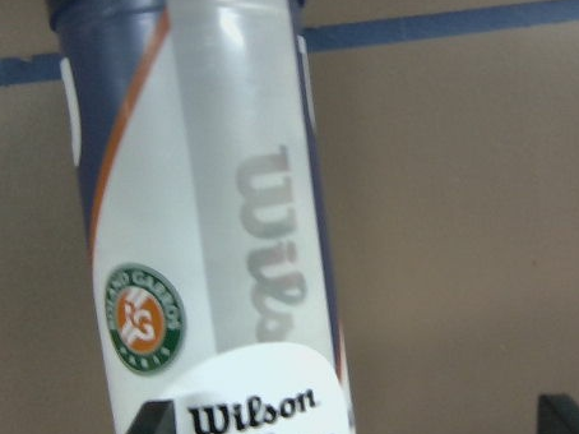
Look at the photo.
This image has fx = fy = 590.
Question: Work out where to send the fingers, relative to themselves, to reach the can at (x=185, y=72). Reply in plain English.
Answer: The arm brings its fingertips to the can by translating the gripper 4.2 centimetres to the left, 9.0 centimetres up and 0.7 centimetres back.

